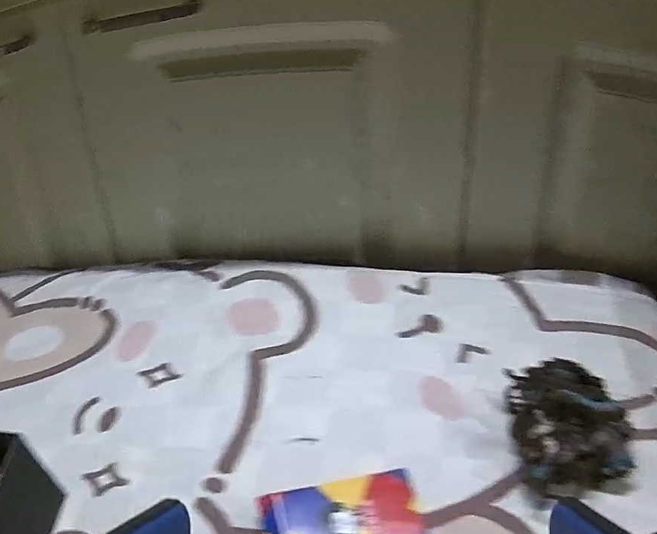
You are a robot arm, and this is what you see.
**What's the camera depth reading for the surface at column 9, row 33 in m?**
Close to 0.427 m.

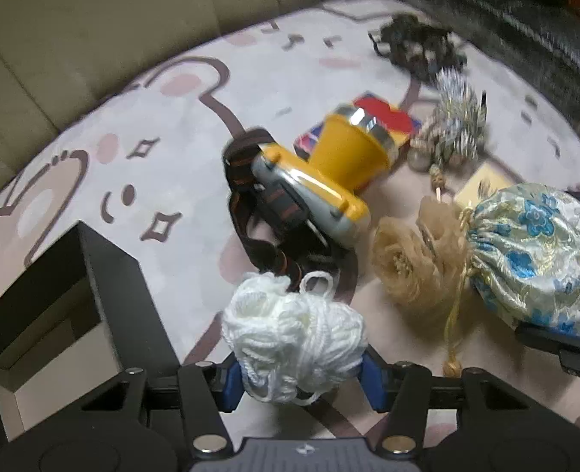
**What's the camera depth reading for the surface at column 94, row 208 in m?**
Close to 0.258 m.

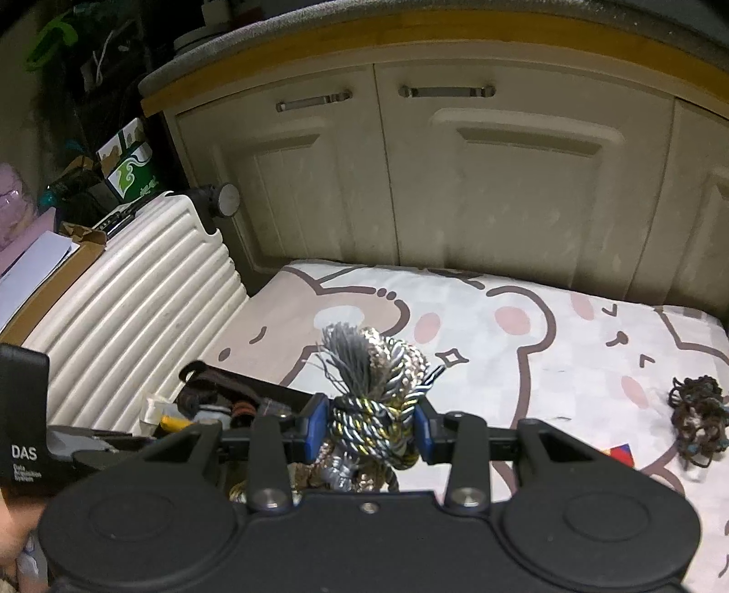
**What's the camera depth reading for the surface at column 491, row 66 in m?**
Close to 0.267 m.

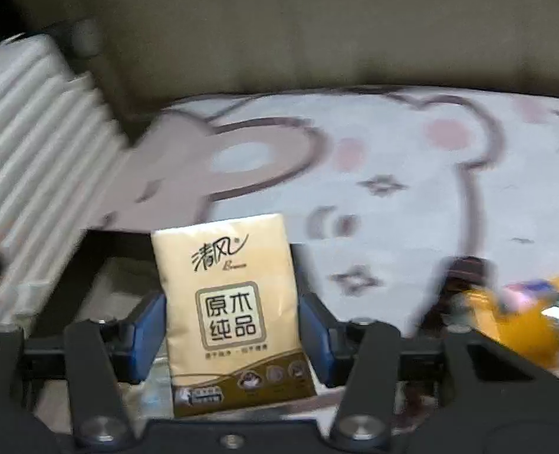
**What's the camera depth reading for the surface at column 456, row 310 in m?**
Close to 0.263 m.

